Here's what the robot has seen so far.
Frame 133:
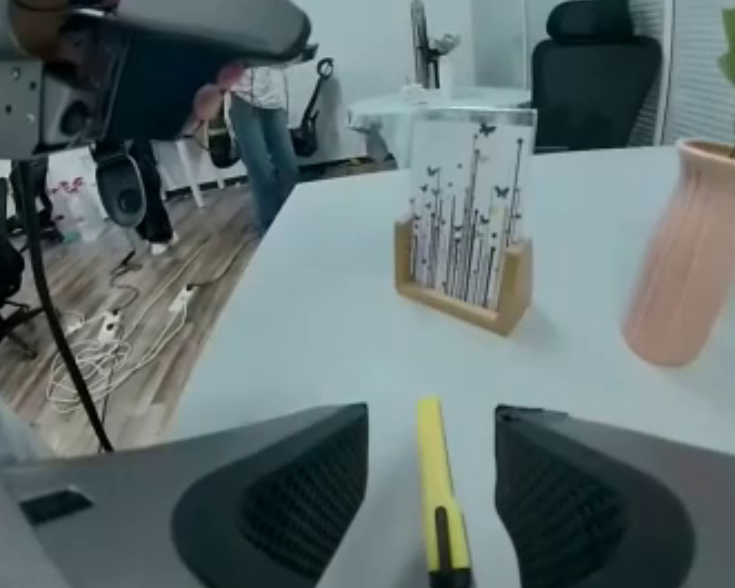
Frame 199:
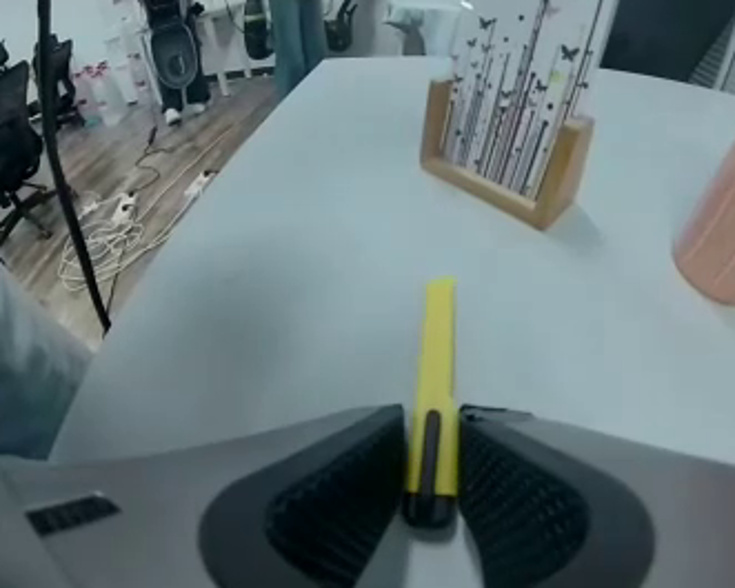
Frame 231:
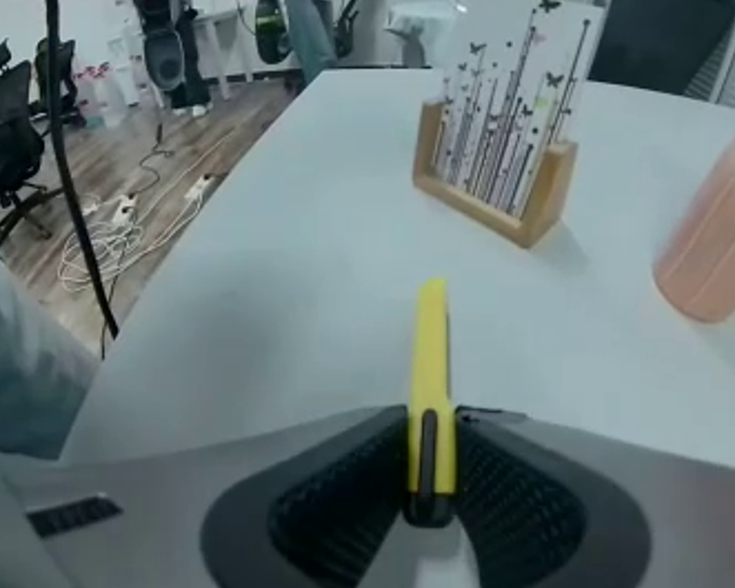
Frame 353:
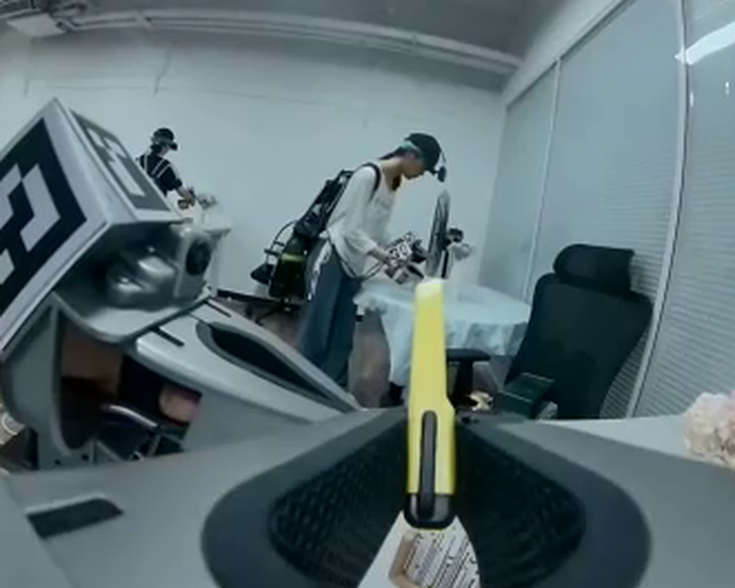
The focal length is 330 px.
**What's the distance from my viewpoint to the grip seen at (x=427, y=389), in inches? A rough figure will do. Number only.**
5

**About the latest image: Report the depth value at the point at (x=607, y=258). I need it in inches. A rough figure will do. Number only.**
41

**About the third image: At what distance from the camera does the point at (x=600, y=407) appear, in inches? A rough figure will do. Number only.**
5

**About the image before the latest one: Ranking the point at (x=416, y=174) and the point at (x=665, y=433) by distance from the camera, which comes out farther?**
point at (x=416, y=174)

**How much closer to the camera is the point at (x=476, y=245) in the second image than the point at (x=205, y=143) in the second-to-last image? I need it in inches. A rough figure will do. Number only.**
79

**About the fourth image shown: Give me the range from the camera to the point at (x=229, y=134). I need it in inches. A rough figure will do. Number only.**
127

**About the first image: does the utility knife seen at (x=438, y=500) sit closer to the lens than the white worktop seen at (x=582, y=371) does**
Yes

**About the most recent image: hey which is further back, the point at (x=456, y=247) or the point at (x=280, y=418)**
point at (x=456, y=247)

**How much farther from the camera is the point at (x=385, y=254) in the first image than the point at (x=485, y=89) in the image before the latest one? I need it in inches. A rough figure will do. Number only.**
7

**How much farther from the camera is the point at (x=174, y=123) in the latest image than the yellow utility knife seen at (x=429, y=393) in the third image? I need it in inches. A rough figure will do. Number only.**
124

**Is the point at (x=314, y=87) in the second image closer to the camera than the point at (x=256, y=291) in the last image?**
Yes

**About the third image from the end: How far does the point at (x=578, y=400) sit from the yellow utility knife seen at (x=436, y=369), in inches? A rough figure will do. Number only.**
2

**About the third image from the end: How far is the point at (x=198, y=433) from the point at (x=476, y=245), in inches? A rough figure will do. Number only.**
6

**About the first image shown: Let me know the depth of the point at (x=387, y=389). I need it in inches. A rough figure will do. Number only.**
8

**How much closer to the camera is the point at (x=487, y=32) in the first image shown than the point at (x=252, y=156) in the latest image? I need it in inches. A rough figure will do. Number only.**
54

